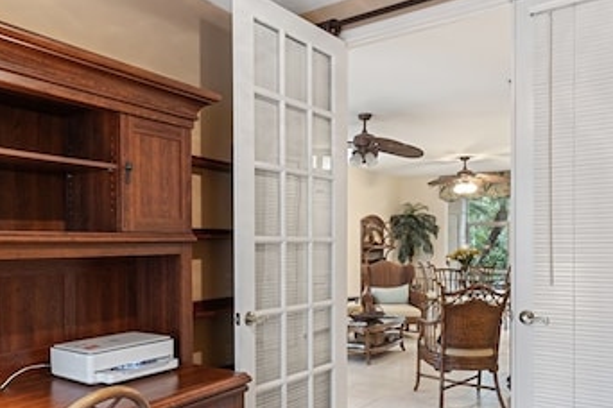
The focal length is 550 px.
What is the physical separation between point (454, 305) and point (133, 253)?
275 centimetres

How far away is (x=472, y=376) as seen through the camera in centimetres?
523

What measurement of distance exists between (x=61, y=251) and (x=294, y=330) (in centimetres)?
134

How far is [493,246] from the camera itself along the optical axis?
1017 centimetres

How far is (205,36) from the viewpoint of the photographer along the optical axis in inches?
118

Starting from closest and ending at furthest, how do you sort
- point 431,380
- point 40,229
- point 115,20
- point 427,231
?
point 40,229
point 115,20
point 431,380
point 427,231

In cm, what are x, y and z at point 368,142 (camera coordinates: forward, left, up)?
(525, -55, 56)

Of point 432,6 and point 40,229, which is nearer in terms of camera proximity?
point 40,229

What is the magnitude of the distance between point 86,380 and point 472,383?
358 cm

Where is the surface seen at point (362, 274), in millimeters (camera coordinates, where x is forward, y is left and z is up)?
(8681, -840, -1112)

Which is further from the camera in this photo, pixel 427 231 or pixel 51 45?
pixel 427 231

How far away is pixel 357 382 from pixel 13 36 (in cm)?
424

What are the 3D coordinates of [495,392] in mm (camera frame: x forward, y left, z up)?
(4663, -1524, -1557)

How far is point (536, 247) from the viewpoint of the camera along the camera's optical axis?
267 cm

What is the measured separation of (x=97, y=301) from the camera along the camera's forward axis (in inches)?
88.5

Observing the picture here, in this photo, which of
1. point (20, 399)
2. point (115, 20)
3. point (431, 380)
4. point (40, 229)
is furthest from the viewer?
point (431, 380)

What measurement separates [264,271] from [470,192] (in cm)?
600

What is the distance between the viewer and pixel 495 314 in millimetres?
4181

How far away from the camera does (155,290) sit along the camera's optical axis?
2342 mm

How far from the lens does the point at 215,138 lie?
3014mm

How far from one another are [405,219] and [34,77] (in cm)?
876

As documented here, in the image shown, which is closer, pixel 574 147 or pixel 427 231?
pixel 574 147

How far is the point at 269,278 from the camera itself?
2608mm
